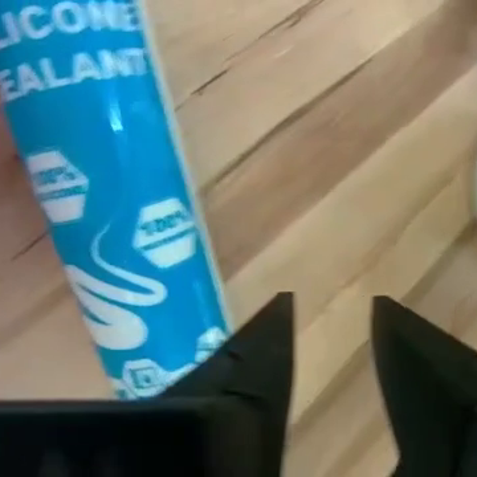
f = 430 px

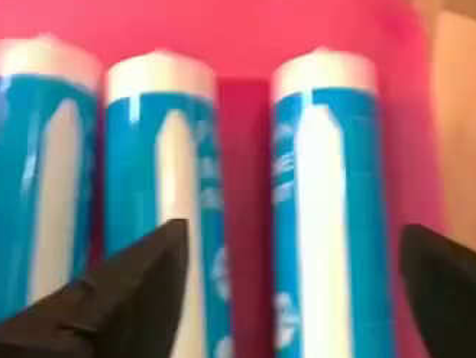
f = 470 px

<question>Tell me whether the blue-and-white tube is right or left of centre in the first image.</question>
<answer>left</answer>
